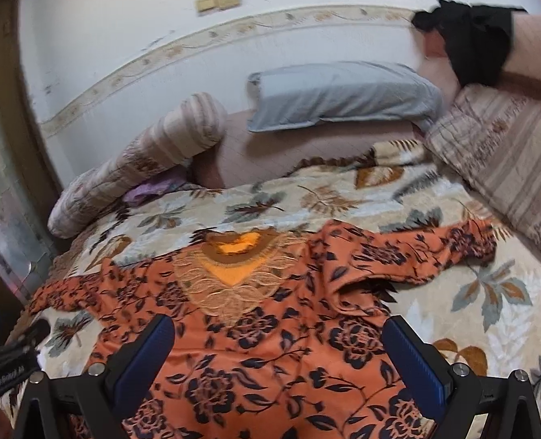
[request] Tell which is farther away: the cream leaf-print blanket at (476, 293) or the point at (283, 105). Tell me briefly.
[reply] Farther: the point at (283, 105)
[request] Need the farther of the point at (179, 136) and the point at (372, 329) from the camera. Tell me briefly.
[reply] The point at (179, 136) sits farther back.
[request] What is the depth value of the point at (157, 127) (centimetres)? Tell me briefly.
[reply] The point at (157, 127) sits about 58.2 cm away.
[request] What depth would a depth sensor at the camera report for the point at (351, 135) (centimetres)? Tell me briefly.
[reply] The depth is 67.7 cm.
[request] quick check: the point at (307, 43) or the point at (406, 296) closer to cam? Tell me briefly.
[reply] The point at (406, 296) is closest.
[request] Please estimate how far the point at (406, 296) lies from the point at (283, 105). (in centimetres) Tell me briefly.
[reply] roughly 53.3 cm
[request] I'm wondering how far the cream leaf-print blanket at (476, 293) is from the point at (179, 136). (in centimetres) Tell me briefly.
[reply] 70.7 cm
